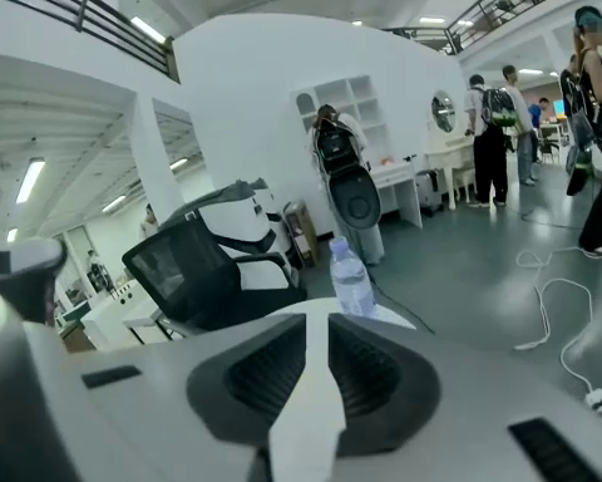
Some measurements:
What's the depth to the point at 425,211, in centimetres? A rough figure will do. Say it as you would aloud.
two hundred nine centimetres

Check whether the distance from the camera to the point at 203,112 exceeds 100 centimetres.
yes

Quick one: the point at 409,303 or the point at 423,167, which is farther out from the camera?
the point at 423,167

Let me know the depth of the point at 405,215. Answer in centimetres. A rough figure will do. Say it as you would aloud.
two hundred twenty centimetres

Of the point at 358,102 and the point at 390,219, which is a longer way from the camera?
the point at 390,219

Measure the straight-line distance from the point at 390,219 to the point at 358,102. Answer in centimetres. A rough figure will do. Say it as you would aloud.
one hundred fifty-seven centimetres

